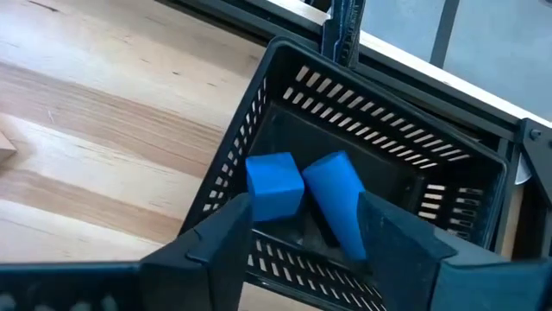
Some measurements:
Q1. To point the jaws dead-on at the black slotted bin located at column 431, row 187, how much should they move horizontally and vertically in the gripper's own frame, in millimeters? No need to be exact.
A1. Right: 98 mm, down: 36 mm

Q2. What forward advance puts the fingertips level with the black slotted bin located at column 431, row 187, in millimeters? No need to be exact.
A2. Roughly 85 mm

